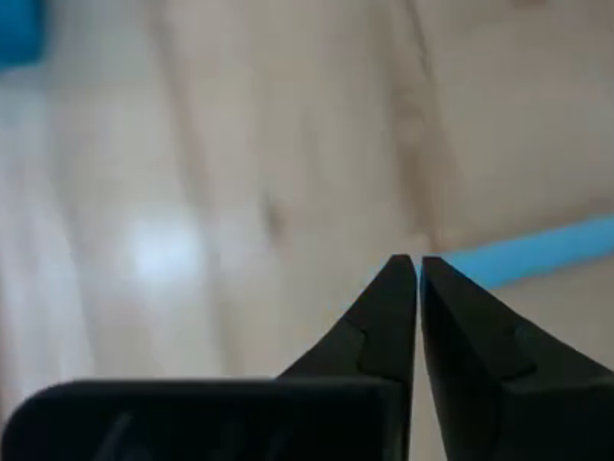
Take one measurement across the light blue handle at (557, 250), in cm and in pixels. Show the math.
Actual size ≈ 1.1 cm
Edges: (553, 230), (561, 265)
Size in pixels = sqrt((561 - 553)^2 + (265 - 230)^2) = 36 px
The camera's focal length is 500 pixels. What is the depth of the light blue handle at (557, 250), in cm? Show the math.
Distance from the camera = focal length * actual size / size in pixels = 500 * 1.1 / 36 = 15.3 cm
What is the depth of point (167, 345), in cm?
24.4
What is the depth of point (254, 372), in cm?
21.7
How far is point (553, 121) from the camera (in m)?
0.156
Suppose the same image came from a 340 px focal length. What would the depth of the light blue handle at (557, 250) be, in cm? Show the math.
Distance from the camera = focal length * actual size / size in pixels = 340 * 1.1 / 36 = 10.4 cm
